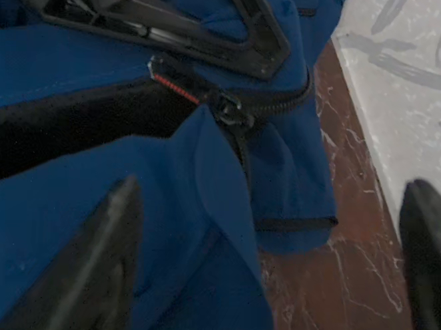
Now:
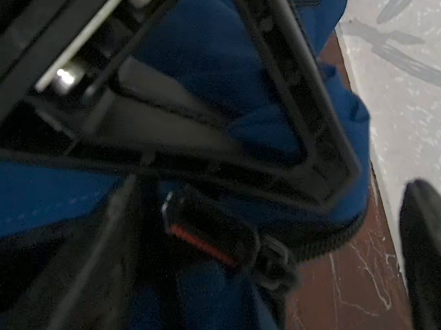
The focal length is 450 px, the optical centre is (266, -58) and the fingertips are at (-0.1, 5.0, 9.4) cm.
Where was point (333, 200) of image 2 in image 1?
[271, 69]
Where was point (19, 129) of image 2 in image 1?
[62, 7]
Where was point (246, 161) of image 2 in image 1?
[207, 37]
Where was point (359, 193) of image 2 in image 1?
[291, 68]
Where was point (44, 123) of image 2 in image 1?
[77, 6]
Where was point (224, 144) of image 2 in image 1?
[194, 28]
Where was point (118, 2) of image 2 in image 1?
out of view
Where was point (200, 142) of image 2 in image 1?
[178, 24]
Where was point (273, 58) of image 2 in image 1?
out of view
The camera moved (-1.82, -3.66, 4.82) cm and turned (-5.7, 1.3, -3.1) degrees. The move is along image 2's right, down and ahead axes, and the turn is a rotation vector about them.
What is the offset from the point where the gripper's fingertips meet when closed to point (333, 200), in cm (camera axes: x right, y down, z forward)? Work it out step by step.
Match in image 1: (271, 69)
Lens distortion: small
Without the rotation = (271, 69) rotated by (5.7, -1.3, 3.1) degrees = (255, 22)
Disparity in y = 22 - 200 = -178 px
Pixels from centre = 22 - (-58) = 80 px
Depth = (focal length * move down - pixels from centre * move ahead) / disparity = (450 * (-3.66) - 80 * 4.82) / (-178) = (-1647 - 385.6) / (-178) = -2032.6 / (-178) = 11.4 cm
Right of the camera ~ 1.7 cm
Down from the camera ~ 6.1 cm
From the fingertips = (right, down, depth) - fingertips = (1.7, 6.1, 11.4) - (-0.1, 5.0, 9.4) = (1.8, 1.1, 2.0) cm
Is that point where the fingertips would close? no
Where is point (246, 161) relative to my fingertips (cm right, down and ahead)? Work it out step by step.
Match in image 1: (207, 37)
Lens distortion: small
Without the rotation = (207, 37) rotated by (5.7, -1.3, 3.1) degrees = (194, -12)
Disparity in y = -12 - 161 = -173 px
Pixels from centre = -12 - (-58) = 46 px
Depth = (focal length * move down - pixels from centre * move ahead) / disparity = (450 * (-3.66) - 46 * 4.82) / (-173) = (-1647 - 221.72) / (-173) = -1868.72 / (-173) = 10.8 cm
Right of the camera ~ -0.5 cm
Down from the camera ~ 4.9 cm
From the fingertips = (right, down, depth) - fingertips = (-0.5, 4.9, 10.8) - (-0.1, 5.0, 9.4) = (-0.4, -0.1, 1.4) cm
Is that point where the fingertips would close? maybe
